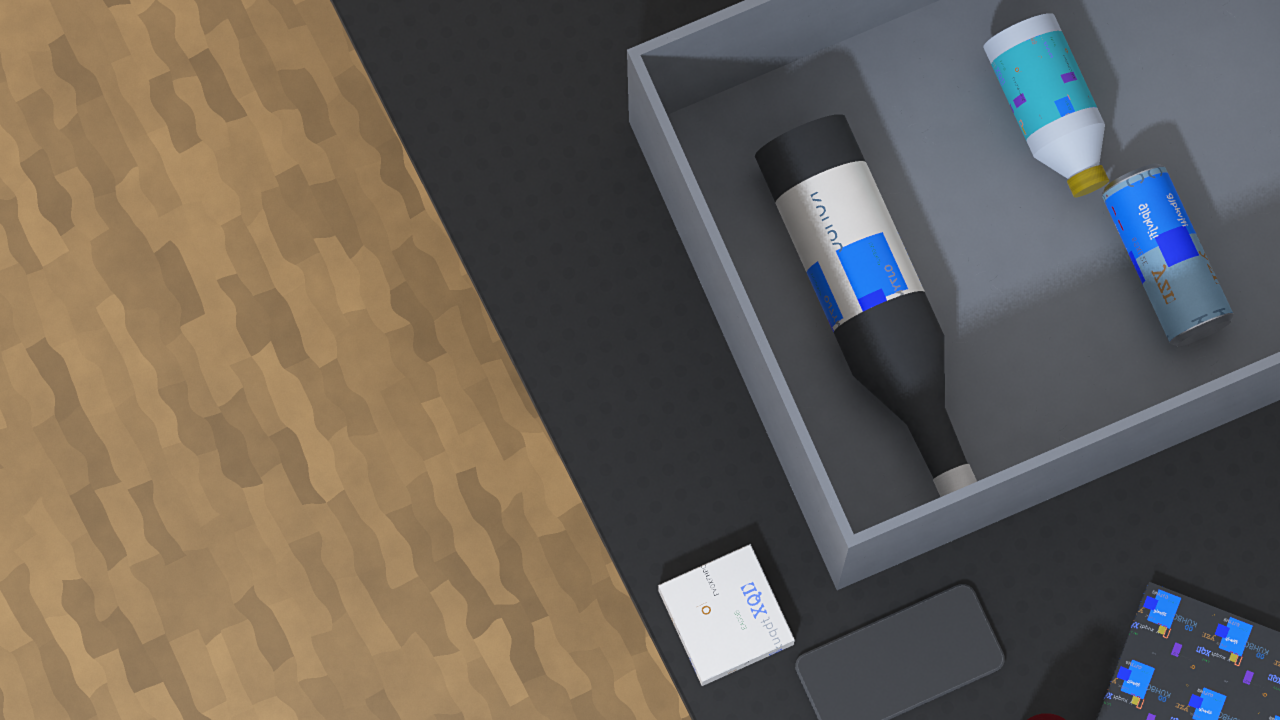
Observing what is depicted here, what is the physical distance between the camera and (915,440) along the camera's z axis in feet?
11.327

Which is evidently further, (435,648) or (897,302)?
(435,648)

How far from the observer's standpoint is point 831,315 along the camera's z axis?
3461 mm

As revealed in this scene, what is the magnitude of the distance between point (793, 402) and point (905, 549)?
193mm

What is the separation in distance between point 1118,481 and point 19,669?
1.180m

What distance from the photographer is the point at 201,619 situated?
4.192 metres

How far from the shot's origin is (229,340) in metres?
4.241

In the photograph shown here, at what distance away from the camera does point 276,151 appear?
4.274 metres

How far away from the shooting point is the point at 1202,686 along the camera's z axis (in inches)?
135.62

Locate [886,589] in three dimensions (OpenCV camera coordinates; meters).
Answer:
(0.188, 0.175, 3.475)

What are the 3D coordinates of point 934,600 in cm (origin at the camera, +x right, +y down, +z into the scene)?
(22.4, 18.3, 346.5)

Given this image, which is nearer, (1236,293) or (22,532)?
(1236,293)

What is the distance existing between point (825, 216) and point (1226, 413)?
13.26 inches

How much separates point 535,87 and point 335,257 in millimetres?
743

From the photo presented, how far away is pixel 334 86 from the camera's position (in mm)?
4286

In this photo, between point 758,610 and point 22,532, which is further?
point 22,532

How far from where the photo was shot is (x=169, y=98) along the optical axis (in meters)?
4.284
